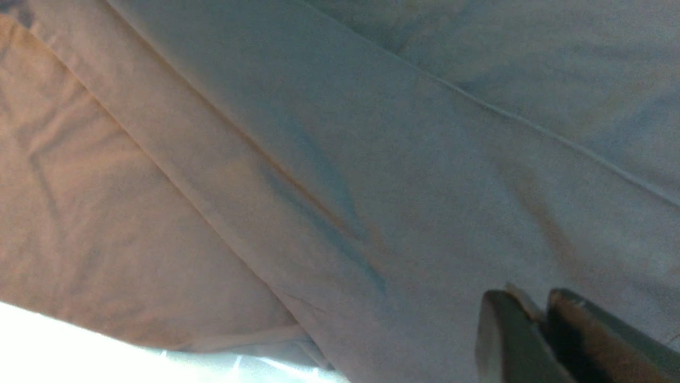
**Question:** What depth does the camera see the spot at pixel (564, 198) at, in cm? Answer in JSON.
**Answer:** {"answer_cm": 28.8}

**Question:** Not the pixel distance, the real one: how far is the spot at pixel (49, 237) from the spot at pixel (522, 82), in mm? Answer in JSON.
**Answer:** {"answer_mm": 339}

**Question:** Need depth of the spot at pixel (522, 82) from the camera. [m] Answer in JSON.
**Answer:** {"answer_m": 0.304}

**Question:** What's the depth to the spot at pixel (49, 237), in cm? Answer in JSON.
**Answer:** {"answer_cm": 34.3}

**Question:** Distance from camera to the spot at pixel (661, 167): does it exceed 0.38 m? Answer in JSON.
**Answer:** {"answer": false}

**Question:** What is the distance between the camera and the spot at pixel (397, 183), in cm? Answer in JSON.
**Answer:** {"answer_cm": 30.6}

